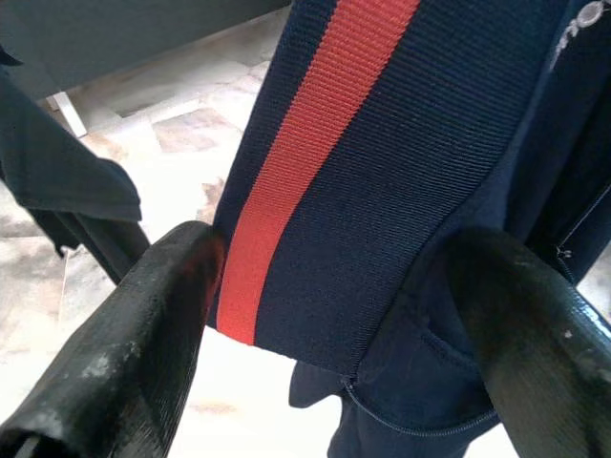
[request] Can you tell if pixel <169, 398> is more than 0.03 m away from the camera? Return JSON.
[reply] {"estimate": true}
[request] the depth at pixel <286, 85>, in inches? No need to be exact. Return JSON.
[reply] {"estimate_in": 3}
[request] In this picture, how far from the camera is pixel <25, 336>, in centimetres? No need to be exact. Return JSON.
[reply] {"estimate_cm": 84}
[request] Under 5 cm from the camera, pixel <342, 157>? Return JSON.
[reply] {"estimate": false}
